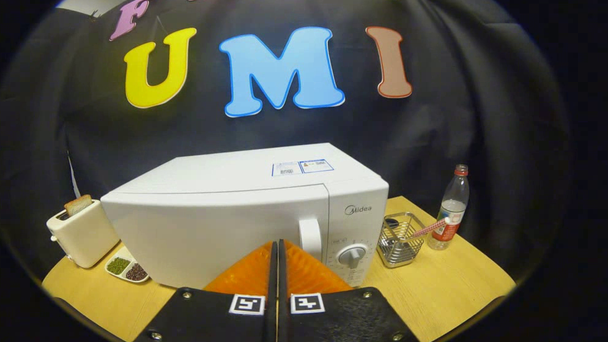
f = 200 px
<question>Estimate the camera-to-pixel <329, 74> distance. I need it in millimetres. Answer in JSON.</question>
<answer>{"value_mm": 516}</answer>
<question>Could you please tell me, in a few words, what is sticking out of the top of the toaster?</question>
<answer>A slice of bread</answer>
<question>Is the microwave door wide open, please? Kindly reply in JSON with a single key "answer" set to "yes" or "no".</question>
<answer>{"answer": "no"}</answer>
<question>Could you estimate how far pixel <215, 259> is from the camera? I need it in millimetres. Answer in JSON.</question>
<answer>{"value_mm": 212}</answer>
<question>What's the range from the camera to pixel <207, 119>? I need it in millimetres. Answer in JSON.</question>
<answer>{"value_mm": 523}</answer>
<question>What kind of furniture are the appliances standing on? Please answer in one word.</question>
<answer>Table</answer>
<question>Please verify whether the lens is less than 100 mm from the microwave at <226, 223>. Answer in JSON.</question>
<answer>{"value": false}</answer>
